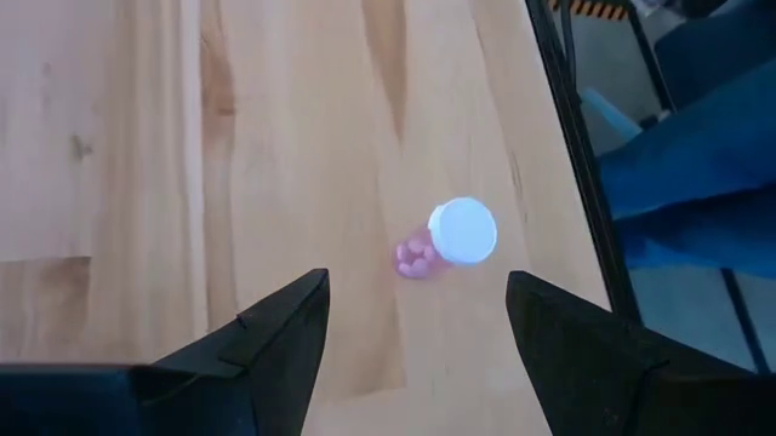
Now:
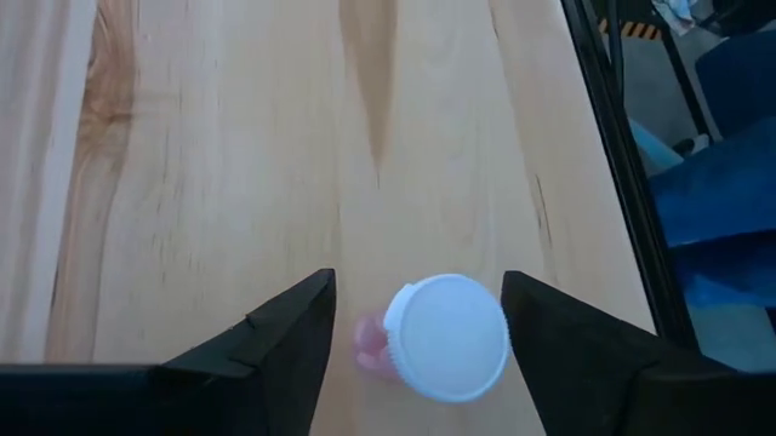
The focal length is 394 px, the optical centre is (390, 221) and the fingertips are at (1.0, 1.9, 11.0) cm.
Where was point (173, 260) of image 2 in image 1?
[274, 207]
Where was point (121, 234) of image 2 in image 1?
[240, 190]
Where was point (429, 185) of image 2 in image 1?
[436, 156]
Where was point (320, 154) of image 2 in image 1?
[360, 134]
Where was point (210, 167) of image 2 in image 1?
[289, 144]
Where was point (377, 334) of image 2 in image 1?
[410, 252]
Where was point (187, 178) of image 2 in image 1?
[275, 151]
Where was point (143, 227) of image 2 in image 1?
[253, 186]
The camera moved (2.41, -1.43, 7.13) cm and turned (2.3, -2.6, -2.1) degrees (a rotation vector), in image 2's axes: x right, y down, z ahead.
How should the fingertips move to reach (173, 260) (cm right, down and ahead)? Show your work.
Same point in image 1: (274, 207)
Lens distortion: small
With the camera's turn undone = (274, 207) rotated by (-2.3, 2.6, 2.1) degrees = (294, 219)
Shift in x = 294 - 173 = 121 px
Pixels from centre = 294 - 390 = -96 px
Depth = (focal length × move right - pixels from centre × move ahead) / shift = (394 × 2.41 - (-96) × 7.13) / 121 = (949.54 - (-684.48)) / 121 = 1634.02 / 121 = 13.5 cm
Right of the camera = (x - centre x) × depth / focal length = (173 - 390) × 13.5 / 394 = -7.4 cm
Down from the camera = (y - centre y) × depth / focal length = (260 - 221) × 13.5 / 394 = 1.3 cm
Offset = (right, down, depth) - fingertips = (-7.4, 1.3, 13.5) - (1.0, 1.9, 11.0) = (-8.4, -0.6, 2.5) cm
Between the fingers? no
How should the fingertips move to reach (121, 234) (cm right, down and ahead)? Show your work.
Same point in image 1: (240, 190)
Lens distortion: small
With the camera's turn undone = (240, 190) rotated by (-2.3, 2.6, 2.1) degrees = (261, 201)
Shift in x = 261 - 121 = 140 px
Pixels from centre = 261 - 390 = -129 px
Depth = (focal length × move right - pixels from centre × move ahead) / shift = (394 × 2.41 - (-129) × 7.13) / 140 = (949.54 - (-919.77)) / 140 = 1869.31 / 140 = 13.4 cm
Right of the camera = (x - centre x) × depth / focal length = (121 - 390) × 13.4 / 394 = -9.1 cm
Down from the camera = (y - centre y) × depth / focal length = (234 - 221) × 13.4 / 394 = 0.4 cm
Offset = (right, down, depth) - fingertips = (-9.1, 0.4, 13.4) - (1.0, 1.9, 11.0) = (-10.1, -1.5, 2.4) cm
Between the fingers? no
